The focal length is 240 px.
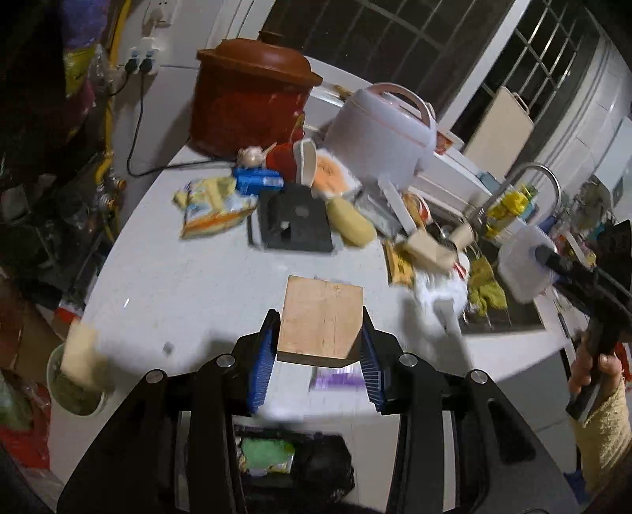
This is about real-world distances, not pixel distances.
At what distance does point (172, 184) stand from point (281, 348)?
329 millimetres

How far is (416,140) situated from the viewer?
372 millimetres

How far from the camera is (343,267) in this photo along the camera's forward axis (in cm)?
33.7

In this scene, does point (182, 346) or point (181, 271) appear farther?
point (181, 271)

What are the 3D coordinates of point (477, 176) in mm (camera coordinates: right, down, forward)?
(648, -326, 789)

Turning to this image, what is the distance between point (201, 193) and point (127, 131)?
51.6 cm

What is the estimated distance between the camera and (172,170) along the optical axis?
0.324 m

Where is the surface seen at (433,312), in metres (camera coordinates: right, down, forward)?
(0.188, 0.088, 0.353)

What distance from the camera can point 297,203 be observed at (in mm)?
328

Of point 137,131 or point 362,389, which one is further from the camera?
point 137,131

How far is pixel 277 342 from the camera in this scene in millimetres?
104

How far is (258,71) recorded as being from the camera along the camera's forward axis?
26.0 centimetres

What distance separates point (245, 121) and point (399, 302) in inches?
14.29

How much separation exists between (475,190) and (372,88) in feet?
1.856

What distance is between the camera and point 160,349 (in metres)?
0.176

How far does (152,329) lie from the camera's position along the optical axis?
0.602 ft

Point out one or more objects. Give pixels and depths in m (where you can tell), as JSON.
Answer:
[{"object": "white counter", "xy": [189, 285], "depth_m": 0.229}, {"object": "dark trash bag", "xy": [308, 466]}, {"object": "black block", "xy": [296, 221], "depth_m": 0.313}, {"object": "container", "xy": [523, 262]}, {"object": "wooden block", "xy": [321, 319], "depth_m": 0.100}, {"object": "red pot", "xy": [252, 99], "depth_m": 0.300}]

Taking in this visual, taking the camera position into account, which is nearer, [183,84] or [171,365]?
[171,365]
